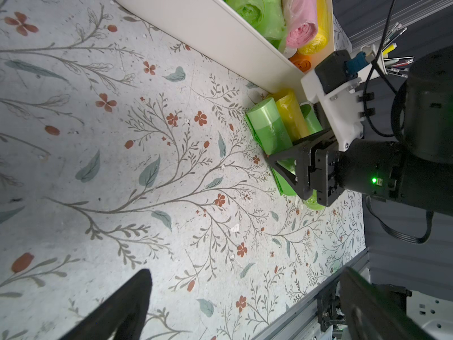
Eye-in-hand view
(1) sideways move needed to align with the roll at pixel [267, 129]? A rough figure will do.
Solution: right by 3cm
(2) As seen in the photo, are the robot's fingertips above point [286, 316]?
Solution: yes
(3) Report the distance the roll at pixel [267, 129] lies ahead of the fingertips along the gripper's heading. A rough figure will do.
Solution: 20cm
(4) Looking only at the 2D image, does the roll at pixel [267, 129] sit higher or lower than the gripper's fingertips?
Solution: higher
